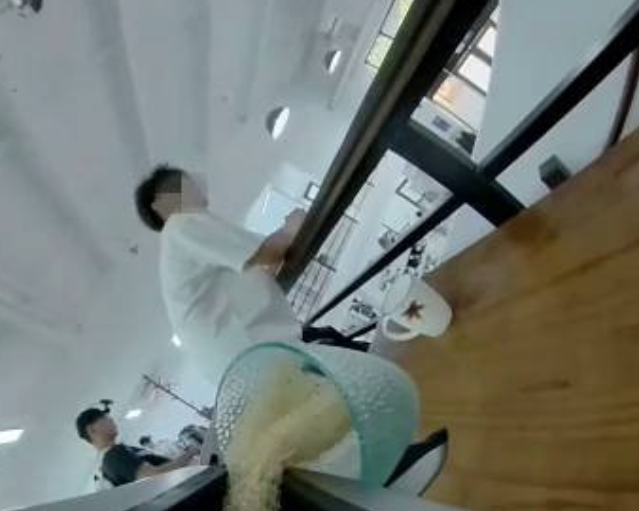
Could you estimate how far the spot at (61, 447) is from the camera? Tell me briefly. Roughly 2.35m.
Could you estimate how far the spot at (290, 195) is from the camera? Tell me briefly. Roughly 4.89m.
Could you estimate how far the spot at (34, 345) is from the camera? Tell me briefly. Roughly 2.33m.
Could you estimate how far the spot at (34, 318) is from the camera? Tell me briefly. Roughly 2.32m.
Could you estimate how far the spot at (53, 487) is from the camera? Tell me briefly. Roughly 2.08m.
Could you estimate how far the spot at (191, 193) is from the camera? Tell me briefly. Roughly 0.93m.
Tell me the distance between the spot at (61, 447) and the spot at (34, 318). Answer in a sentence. It comes to 2.00m.
